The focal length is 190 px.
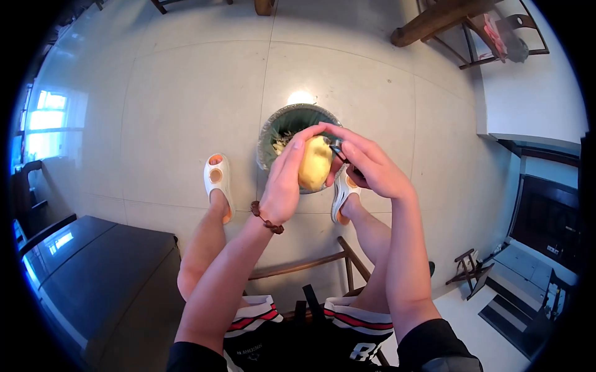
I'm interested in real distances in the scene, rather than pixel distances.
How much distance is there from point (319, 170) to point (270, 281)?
87.8cm

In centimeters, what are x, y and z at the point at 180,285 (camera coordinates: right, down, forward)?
(-23.6, 20.0, 27.1)

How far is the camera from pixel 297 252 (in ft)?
2.953

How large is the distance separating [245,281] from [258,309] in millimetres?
173

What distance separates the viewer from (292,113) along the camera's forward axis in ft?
1.807

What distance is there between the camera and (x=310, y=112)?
1.803ft

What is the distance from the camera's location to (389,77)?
2.669 feet

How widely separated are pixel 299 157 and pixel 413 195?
0.612ft

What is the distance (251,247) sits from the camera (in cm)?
24.6

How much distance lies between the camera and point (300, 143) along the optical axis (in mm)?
243

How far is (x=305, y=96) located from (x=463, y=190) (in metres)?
1.343

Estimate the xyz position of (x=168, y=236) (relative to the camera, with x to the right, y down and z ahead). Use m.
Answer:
(-0.663, 0.272, 0.739)

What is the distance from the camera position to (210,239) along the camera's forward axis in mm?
440

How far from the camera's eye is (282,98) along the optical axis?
0.758m

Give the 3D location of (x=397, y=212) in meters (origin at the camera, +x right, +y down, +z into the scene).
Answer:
(0.154, 0.050, 0.281)

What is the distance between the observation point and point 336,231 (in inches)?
36.20
